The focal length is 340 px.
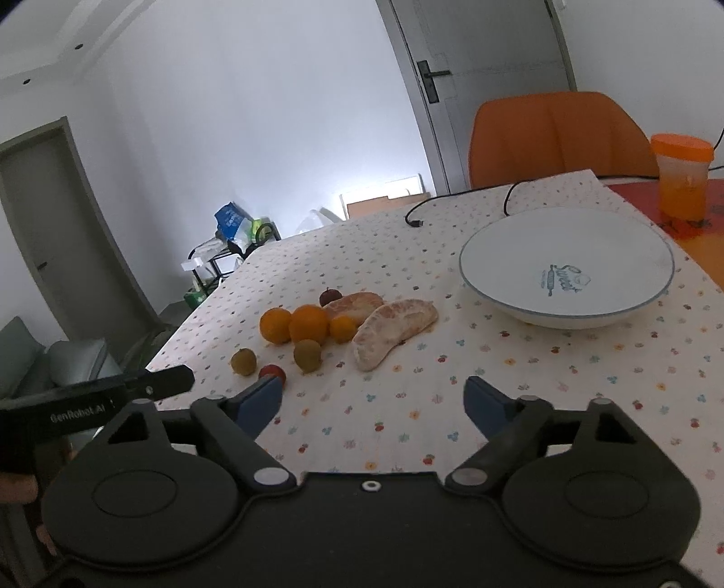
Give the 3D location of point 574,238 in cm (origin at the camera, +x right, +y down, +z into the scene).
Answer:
(22.1, -6.6, 31.9)

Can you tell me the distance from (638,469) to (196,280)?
7.863 ft

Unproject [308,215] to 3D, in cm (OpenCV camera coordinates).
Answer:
(-34.9, -45.6, 179.0)

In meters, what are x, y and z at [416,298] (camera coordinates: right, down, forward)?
(0.045, -0.001, 0.346)

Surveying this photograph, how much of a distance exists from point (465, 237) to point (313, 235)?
328mm

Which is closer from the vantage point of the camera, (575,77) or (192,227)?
(575,77)

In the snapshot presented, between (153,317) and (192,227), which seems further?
(153,317)

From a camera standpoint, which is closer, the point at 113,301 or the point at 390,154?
the point at 390,154

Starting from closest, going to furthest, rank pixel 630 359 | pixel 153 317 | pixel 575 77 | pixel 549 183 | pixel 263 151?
pixel 630 359, pixel 549 183, pixel 575 77, pixel 263 151, pixel 153 317

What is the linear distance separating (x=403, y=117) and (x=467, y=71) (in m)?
0.422

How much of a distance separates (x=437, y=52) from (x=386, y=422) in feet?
5.709

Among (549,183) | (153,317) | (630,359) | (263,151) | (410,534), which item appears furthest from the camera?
(153,317)

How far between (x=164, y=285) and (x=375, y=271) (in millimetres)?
2754

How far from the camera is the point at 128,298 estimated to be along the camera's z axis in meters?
2.229

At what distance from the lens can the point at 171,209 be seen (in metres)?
2.095

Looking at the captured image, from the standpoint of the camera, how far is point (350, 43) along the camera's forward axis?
137.4 cm

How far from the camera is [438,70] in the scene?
4.523 feet

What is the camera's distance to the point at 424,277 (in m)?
0.377

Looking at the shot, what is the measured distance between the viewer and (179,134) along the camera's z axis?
1.769 m

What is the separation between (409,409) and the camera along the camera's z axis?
230 mm

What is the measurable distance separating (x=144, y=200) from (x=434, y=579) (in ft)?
9.206

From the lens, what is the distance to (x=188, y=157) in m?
1.856

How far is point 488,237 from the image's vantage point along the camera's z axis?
341mm
